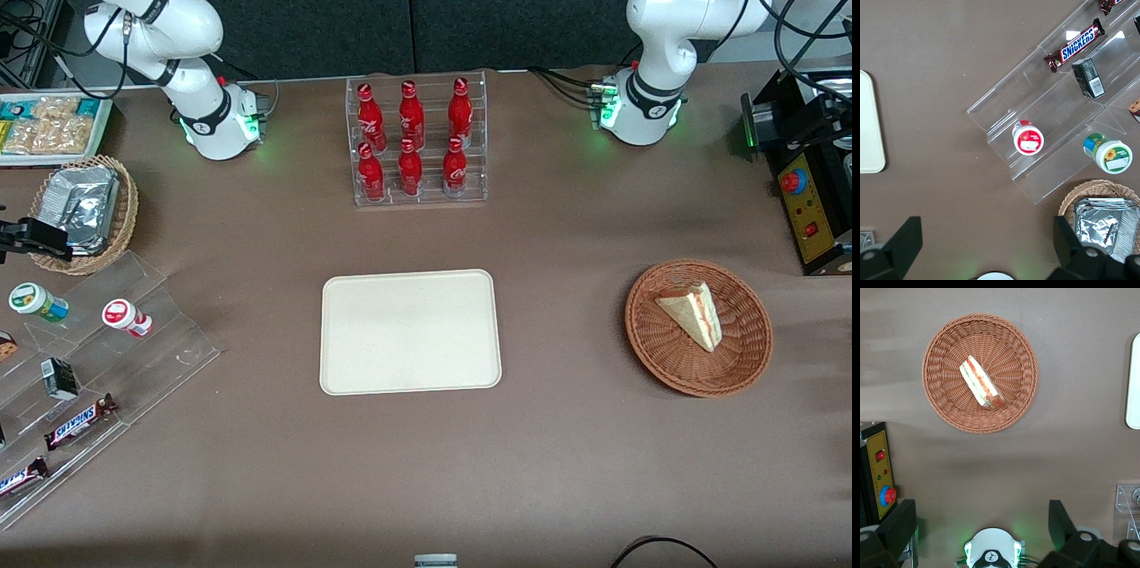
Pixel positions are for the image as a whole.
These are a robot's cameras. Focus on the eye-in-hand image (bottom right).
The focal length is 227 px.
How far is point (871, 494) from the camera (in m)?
0.57
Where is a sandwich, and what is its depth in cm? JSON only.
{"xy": [980, 383], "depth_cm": 52.9}
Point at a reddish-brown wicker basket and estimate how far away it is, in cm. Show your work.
Position in the image: (947, 347)
Endpoints: (955, 320), (1004, 428)
Size in the image = sqrt((1004 - 955)**2 + (428 - 320)**2) = 119 px
True size ~ 29.1 cm
Distance from the camera = focal length * true size / size in the image = 227 * 29.1 / 119 = 55.5 cm
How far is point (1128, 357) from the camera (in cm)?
60.7
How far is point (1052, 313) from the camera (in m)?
0.58
